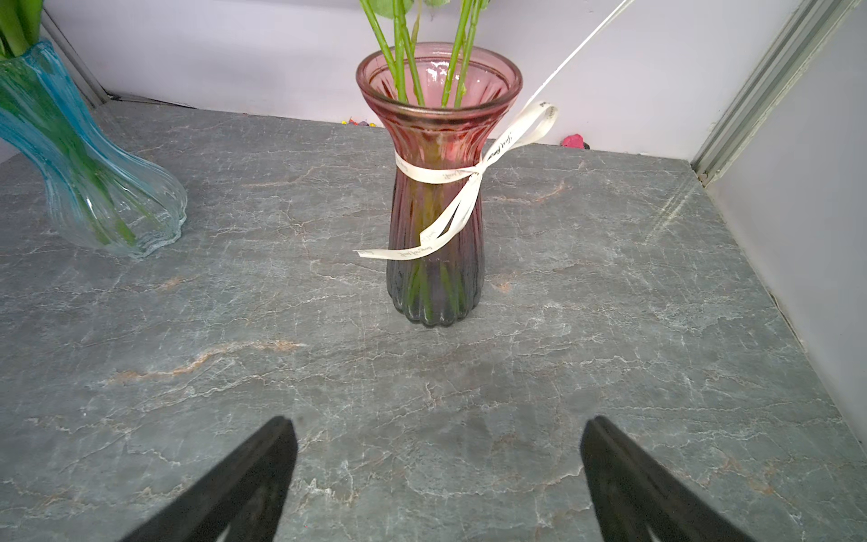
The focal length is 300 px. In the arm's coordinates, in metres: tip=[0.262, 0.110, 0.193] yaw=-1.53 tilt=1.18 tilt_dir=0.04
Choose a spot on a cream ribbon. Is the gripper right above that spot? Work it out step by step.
Cream ribbon: pixel (445, 175)
Going straight down, the gripper lands at: (433, 501)
Gap right in the image ≈ 0.005 m
Gap up in the image ≈ 0.147 m
Image right, in the arm's axes = (cos(yaw), sin(yaw)) = (cos(-1.53), sin(-1.53)) = (0.041, -0.999)
Image up, in the arm's axes = (-sin(yaw), cos(yaw)) = (0.999, 0.041)
Move = gap right × image right + gap up × image up = 0.005 × (0.041, -0.999) + 0.147 × (0.999, 0.041) = (0.147, 0.001) m
Goal = tip + move = (0.262, 0.110) + (0.147, 0.001) = (0.409, 0.111) m
Length of the move = √(0.147² + 0.001²) = 0.147 m
Lined up (within 0.02 m)? 0.147 ≥ 0.02, so no
